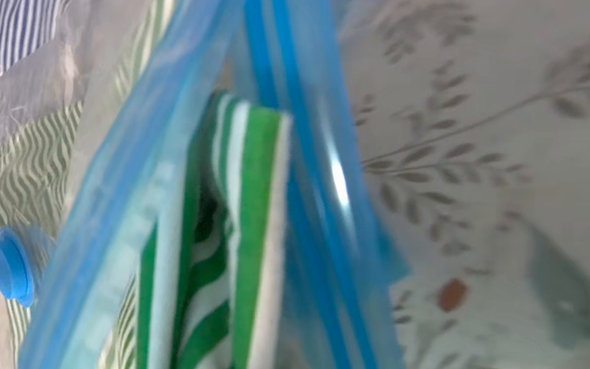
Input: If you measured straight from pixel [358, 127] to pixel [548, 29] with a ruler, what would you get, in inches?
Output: Approx. 2.0 in
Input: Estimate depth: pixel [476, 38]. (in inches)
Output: Approx. 5.7 in
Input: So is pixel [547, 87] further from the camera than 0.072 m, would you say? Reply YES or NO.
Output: YES
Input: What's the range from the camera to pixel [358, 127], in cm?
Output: Approx. 15.8 cm
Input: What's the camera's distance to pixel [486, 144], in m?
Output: Approx. 0.140 m
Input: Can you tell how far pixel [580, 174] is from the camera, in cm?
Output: Approx. 13.0 cm
